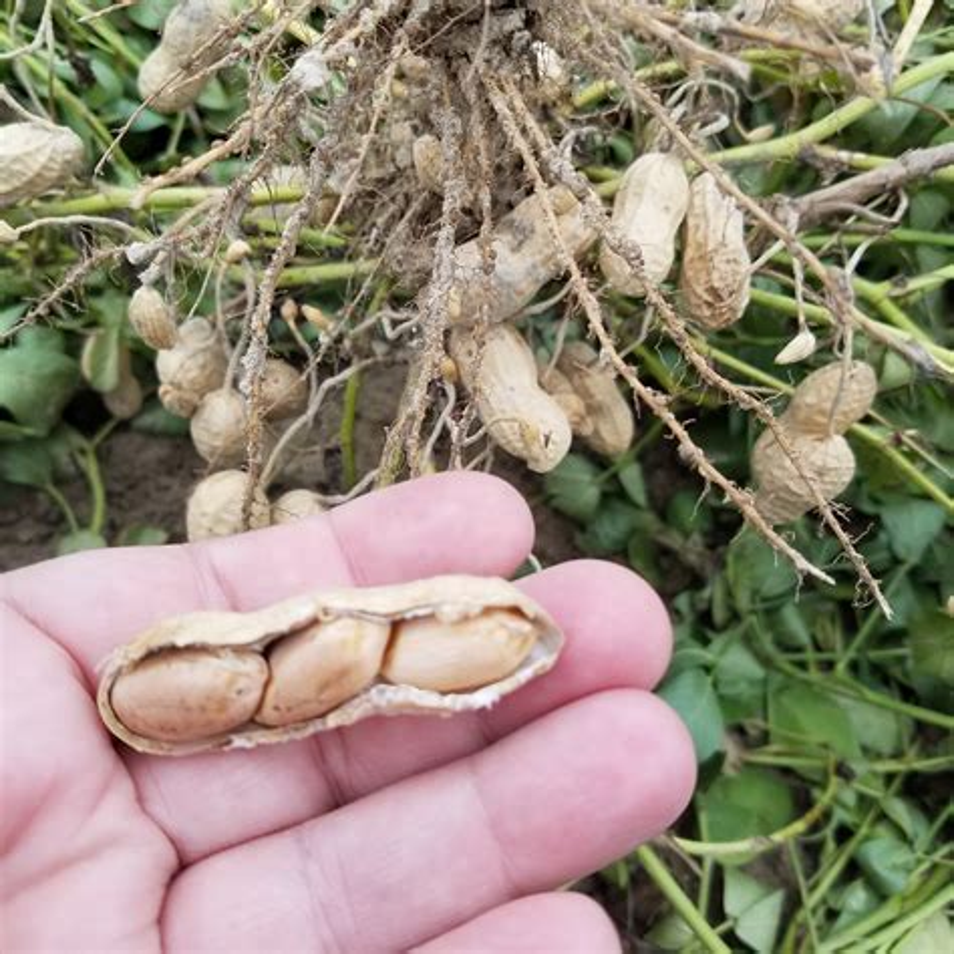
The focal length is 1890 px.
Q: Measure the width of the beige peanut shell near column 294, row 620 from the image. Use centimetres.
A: 1.6cm
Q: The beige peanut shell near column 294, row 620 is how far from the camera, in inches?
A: 9.0in
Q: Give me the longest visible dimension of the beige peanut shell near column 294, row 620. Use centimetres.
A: 5.6cm
